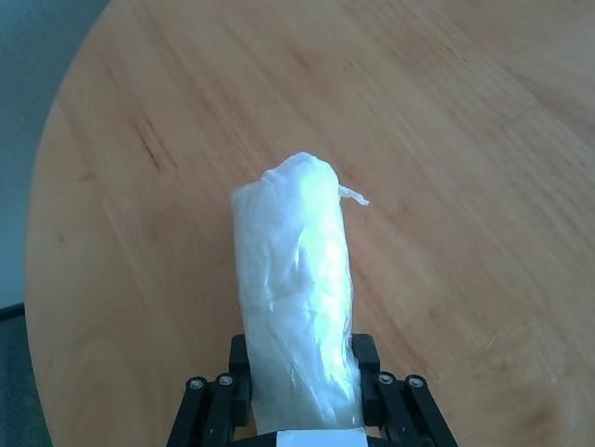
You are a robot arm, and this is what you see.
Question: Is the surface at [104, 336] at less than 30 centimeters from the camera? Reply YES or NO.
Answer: YES.

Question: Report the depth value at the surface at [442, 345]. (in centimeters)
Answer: It's about 19.1 centimeters away.

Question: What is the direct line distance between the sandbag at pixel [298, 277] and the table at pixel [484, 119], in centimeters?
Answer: Straight line: 14.8 centimeters.

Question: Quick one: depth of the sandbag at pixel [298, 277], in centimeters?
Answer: I'd say 15.6 centimeters.

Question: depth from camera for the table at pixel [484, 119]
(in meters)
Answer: 0.238 meters or so.

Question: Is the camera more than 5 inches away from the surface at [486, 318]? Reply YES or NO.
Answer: YES.

